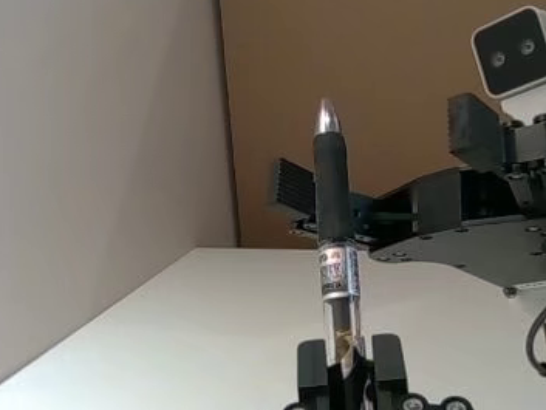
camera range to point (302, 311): 0.73 meters.
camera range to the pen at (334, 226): 0.20 meters.
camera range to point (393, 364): 0.18 meters.
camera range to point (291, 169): 0.24 meters.
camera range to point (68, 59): 0.70 meters.
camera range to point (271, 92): 1.01 meters.
